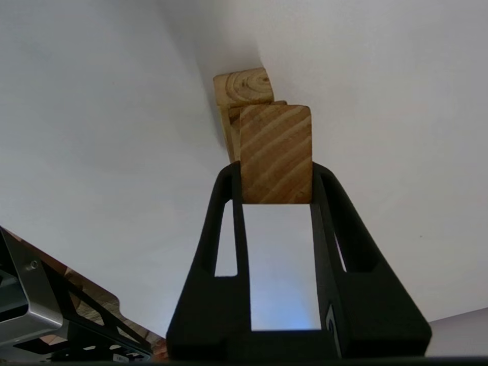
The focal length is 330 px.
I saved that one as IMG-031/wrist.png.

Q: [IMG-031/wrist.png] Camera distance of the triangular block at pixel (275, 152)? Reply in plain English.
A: Its depth is about 4.4 inches.
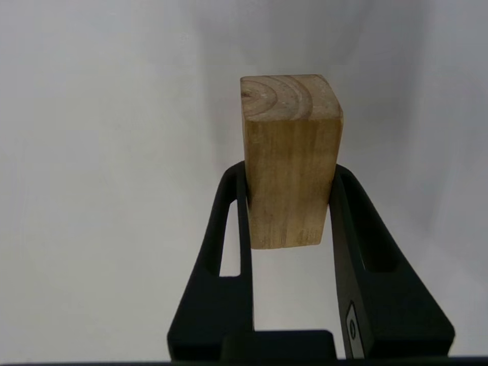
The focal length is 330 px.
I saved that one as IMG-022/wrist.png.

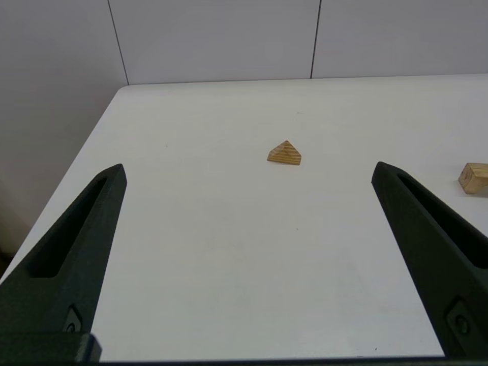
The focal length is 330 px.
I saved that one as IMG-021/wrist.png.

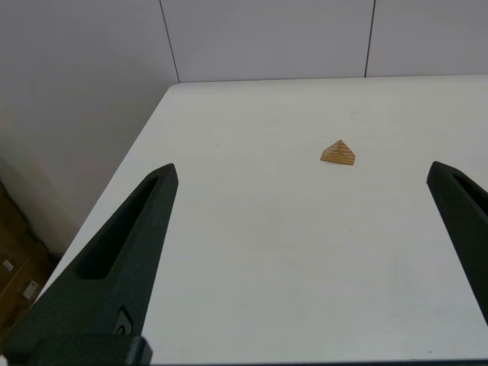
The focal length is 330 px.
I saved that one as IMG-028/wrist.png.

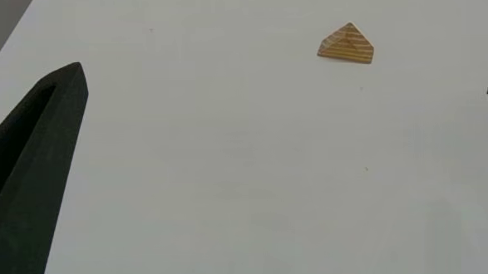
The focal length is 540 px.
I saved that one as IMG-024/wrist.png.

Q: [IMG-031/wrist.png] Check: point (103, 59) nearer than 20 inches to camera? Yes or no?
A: yes
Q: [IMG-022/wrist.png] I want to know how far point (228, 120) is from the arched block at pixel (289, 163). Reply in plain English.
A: The distance is about 2.3 inches.
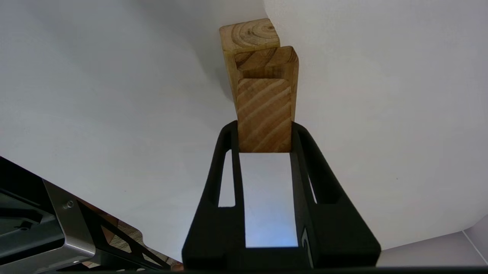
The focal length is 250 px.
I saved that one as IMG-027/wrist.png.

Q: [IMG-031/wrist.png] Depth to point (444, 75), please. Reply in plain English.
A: Estimated at 8.0 inches.
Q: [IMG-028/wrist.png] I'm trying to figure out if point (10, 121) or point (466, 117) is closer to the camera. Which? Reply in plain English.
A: Point (466, 117) sits closer.
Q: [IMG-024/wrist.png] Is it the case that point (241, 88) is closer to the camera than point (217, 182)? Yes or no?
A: no
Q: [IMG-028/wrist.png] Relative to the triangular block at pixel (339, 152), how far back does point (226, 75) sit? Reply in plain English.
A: It's 9.7 inches farther away.
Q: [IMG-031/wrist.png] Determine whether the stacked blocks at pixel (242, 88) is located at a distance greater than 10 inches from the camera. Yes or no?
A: no
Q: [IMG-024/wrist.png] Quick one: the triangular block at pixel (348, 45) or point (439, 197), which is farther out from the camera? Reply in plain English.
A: The triangular block at pixel (348, 45) is further.
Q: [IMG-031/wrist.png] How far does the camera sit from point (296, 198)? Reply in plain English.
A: Somewhere near 4.4 inches.
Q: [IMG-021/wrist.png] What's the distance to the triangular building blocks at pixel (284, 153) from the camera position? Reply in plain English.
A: It's 19.1 inches away.
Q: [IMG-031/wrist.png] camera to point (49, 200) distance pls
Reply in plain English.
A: I'd estimate 9.2 inches.
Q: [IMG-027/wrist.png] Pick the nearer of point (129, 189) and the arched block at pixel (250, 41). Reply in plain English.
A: the arched block at pixel (250, 41)
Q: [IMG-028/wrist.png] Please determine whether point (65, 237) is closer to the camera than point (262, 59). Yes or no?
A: no
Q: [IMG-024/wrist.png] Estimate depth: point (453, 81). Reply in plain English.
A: I'd say 17.5 inches.
